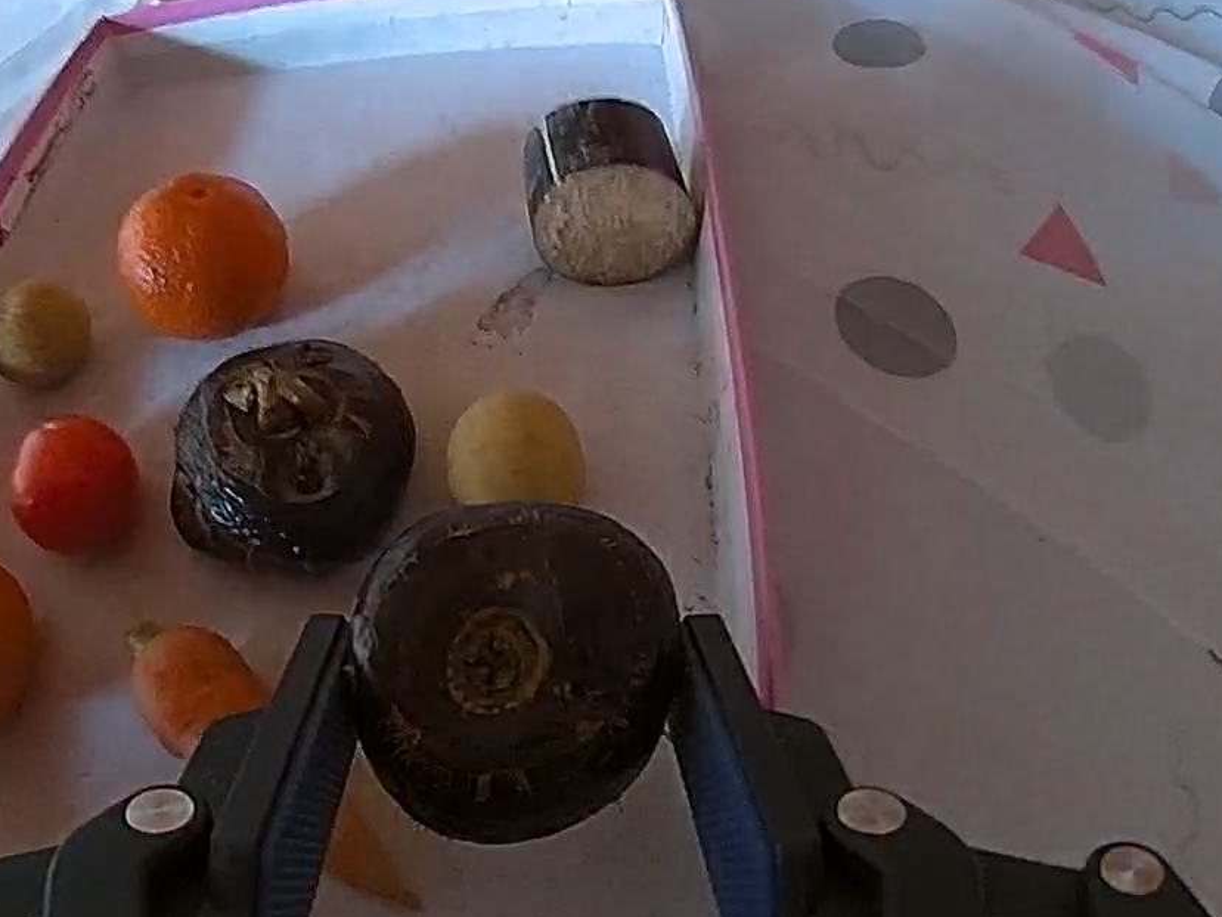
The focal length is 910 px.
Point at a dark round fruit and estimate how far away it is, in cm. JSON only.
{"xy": [297, 455], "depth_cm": 15.7}
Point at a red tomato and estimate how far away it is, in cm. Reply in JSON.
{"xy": [71, 485], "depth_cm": 16.0}
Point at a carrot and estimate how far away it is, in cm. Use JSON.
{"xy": [194, 684], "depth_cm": 13.7}
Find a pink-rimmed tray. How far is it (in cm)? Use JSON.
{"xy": [725, 282], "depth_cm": 16.4}
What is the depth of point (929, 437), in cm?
17.5
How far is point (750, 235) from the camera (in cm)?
21.0
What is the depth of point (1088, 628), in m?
0.149
